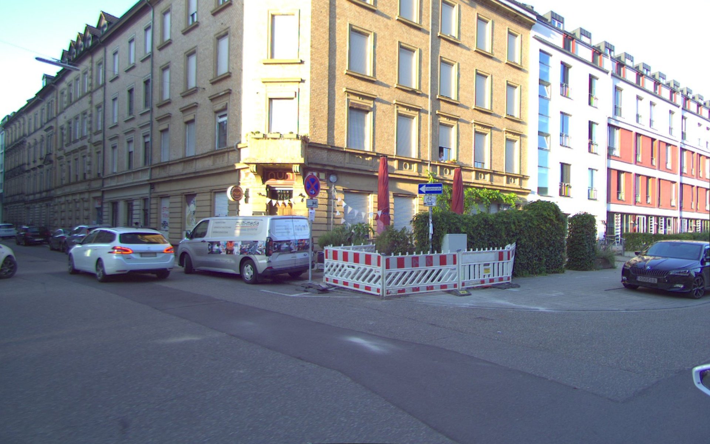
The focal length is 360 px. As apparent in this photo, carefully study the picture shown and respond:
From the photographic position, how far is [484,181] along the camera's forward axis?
21.9 m

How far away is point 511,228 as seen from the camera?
12.4 meters

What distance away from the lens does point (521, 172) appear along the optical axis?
79.0 ft

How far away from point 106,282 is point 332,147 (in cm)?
1037

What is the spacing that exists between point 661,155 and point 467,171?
1117 inches

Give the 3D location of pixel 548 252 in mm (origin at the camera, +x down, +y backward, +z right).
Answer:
(1016, -13657, 7168)

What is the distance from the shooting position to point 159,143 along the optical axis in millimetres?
22217

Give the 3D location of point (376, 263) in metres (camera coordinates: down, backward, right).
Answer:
(0.87, -8.61, 0.45)

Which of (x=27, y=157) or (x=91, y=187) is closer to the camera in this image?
(x=91, y=187)

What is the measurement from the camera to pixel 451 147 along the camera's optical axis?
20937 millimetres

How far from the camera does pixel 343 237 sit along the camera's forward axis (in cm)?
1261

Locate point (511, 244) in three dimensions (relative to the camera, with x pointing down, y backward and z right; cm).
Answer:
(62, -1188, 503)

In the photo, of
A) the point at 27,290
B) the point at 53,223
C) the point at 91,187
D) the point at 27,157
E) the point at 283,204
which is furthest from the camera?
the point at 27,157

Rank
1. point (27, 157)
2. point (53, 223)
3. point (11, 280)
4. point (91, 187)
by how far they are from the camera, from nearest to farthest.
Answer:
1. point (11, 280)
2. point (91, 187)
3. point (53, 223)
4. point (27, 157)

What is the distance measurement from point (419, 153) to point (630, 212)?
82.6ft

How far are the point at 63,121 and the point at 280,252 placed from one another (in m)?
35.8

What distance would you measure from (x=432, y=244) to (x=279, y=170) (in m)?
9.28

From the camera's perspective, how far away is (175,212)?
20499mm

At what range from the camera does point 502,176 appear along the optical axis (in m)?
23.2

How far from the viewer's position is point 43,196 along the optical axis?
3736 cm

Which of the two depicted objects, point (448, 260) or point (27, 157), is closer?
point (448, 260)

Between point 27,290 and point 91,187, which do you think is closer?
point 27,290

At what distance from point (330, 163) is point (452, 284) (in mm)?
9018
